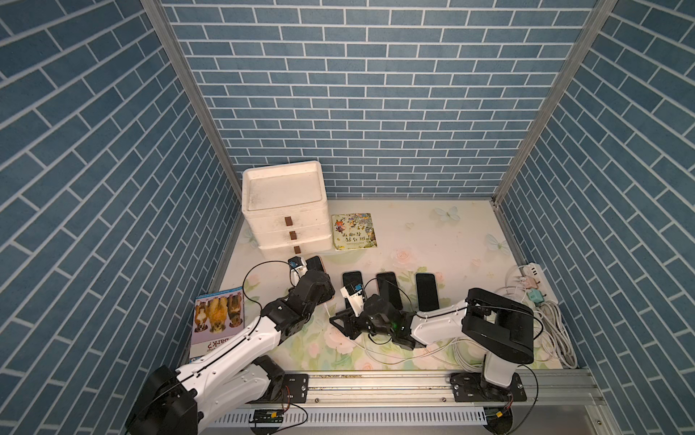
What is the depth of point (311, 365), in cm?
79.4
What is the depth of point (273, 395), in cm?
66.7
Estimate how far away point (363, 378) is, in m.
0.782
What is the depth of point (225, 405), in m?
0.521
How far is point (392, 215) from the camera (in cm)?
118.0
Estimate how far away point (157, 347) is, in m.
0.739
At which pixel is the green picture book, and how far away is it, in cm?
(354, 231), 111.4 cm
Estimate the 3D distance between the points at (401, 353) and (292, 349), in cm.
33.5
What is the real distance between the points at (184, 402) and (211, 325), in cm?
51.0
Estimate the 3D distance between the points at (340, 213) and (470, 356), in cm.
70.7
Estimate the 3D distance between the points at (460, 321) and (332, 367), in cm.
46.3
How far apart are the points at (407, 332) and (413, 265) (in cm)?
39.7
